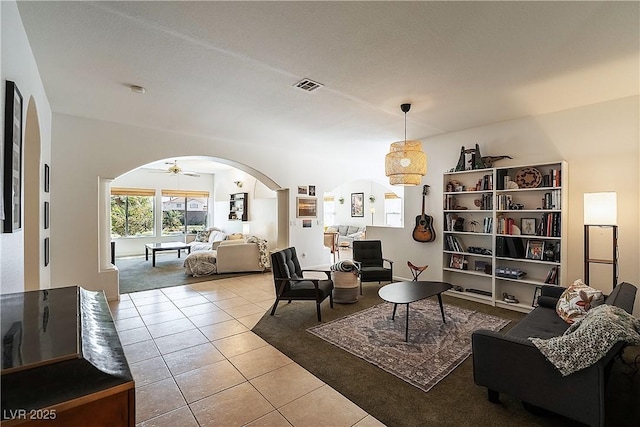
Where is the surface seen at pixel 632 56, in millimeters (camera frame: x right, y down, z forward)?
(2682, -1347, 2604)

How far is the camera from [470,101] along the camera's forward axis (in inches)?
142

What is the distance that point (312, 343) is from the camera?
3.15 meters

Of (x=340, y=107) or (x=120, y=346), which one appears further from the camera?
(x=340, y=107)

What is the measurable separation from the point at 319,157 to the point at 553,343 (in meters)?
5.79

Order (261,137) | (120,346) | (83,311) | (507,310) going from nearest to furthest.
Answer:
(120,346), (83,311), (507,310), (261,137)

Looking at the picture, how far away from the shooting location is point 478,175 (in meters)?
4.77

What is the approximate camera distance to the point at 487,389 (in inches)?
91.9

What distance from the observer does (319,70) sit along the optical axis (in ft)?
9.36

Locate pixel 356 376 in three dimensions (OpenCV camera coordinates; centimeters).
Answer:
(31, 137, 255)

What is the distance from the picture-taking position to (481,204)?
183 inches

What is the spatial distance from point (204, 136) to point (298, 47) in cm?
337

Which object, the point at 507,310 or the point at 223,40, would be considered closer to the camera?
the point at 223,40

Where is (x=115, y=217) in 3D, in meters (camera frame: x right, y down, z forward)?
(-6.27, 0.12, 9.30)

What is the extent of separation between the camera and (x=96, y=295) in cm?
161

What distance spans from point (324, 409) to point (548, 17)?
10.2ft

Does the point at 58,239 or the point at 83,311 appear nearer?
the point at 83,311

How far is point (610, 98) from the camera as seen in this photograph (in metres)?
3.51

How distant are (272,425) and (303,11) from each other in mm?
2730

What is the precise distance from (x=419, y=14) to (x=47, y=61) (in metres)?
3.17

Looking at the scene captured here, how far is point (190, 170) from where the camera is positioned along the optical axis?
32.5ft

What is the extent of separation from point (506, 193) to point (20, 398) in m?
5.08

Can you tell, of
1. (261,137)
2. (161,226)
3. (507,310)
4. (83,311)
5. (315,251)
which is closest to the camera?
(83,311)
